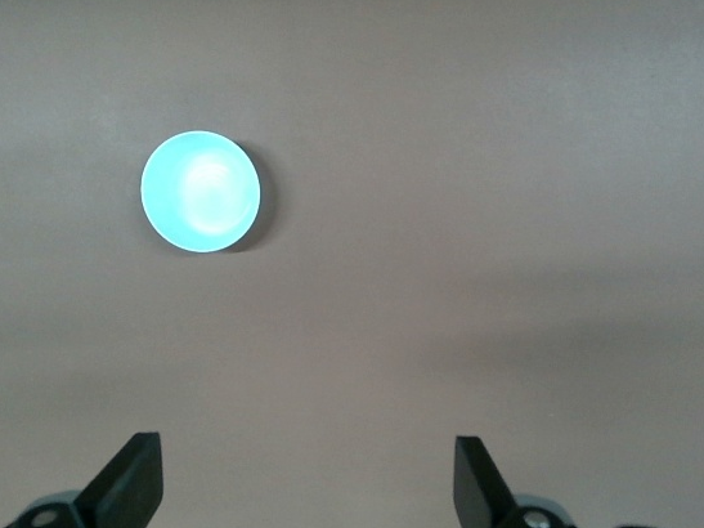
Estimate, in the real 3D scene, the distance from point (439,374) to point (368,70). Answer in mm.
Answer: 340
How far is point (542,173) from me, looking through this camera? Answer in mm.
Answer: 534
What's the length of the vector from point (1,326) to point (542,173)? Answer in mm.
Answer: 628
